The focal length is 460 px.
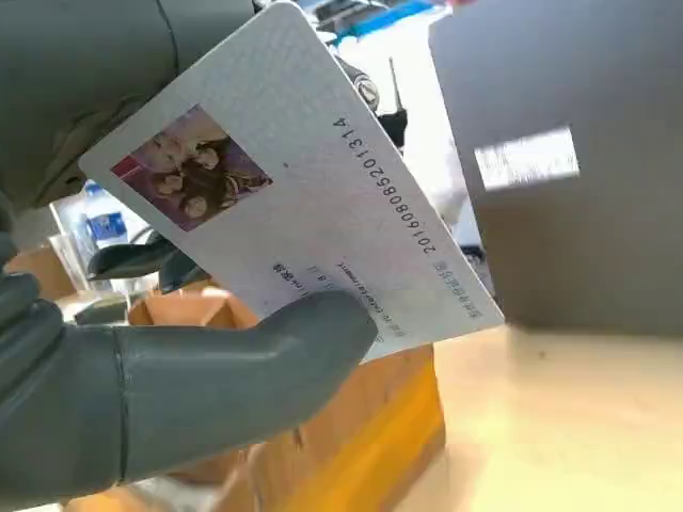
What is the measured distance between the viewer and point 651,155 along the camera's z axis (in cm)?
26.6

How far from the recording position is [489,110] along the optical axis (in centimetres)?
30.9

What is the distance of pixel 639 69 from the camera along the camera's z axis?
251mm

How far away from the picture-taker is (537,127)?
11.66 inches

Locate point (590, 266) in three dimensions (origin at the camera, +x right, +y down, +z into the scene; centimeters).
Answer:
(17.6, 0.7, 31.9)

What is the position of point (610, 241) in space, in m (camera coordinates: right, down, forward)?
(0.181, -0.010, 0.303)

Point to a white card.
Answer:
[316,204]

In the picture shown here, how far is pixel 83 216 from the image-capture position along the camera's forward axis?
0.88 meters

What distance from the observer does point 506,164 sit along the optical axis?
320 millimetres

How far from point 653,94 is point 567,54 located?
2.07 inches

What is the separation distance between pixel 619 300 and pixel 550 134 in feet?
0.42

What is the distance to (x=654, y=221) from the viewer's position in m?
0.28

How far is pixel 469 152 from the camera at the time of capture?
331 mm

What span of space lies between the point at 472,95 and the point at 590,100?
7.4 cm

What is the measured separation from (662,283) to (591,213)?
64mm
